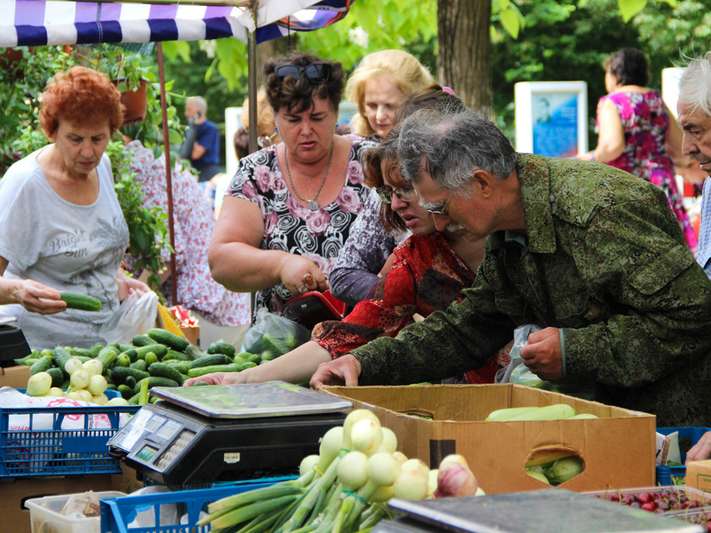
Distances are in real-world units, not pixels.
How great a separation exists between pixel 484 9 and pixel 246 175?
2791mm

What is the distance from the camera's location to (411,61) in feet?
13.1

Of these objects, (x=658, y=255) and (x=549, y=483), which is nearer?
(x=549, y=483)

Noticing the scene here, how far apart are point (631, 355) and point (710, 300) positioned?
224 millimetres

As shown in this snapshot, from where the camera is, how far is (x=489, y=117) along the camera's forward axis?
2717 mm

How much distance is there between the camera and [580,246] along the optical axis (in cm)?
222

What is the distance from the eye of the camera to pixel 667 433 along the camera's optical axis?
6.62 feet

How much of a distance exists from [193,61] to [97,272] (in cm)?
1891

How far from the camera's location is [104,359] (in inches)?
133

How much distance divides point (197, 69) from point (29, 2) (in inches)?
724

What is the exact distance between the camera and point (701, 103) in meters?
2.56

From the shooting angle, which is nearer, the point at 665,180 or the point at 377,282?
the point at 377,282

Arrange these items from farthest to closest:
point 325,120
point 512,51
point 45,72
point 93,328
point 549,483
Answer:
point 512,51
point 45,72
point 93,328
point 325,120
point 549,483

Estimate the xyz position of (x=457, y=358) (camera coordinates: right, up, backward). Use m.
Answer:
(0.30, -0.27, -2.60)

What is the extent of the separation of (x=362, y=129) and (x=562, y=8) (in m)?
16.2

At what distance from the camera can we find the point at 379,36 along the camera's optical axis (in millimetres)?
8067

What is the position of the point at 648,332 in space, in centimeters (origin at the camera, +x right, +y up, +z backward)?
(70, -16, -212)

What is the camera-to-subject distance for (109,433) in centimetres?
227

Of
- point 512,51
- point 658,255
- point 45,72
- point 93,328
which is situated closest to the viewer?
point 658,255

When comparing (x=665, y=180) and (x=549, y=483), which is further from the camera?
(x=665, y=180)

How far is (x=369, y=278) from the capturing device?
310 cm

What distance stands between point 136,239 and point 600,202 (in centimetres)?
424

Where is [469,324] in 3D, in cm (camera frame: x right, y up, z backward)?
(34, -17, -260)
